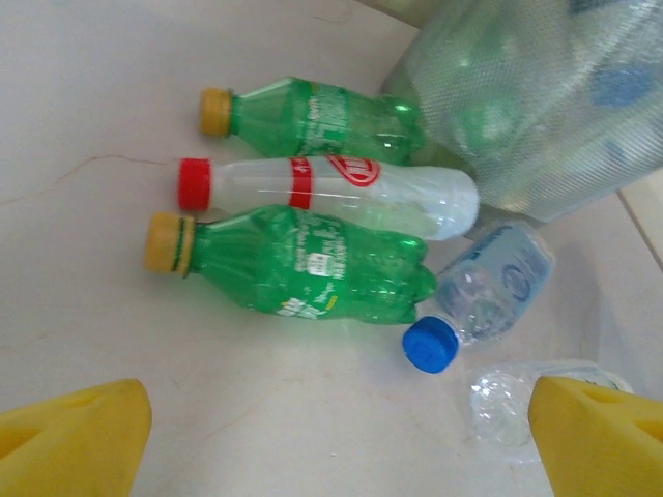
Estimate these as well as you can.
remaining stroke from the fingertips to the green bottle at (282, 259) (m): 0.105
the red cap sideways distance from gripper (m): 0.080 to the left
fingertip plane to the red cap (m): 0.151
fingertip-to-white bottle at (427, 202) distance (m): 0.205
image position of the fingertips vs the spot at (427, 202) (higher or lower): lower
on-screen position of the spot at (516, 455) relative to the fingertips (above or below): below
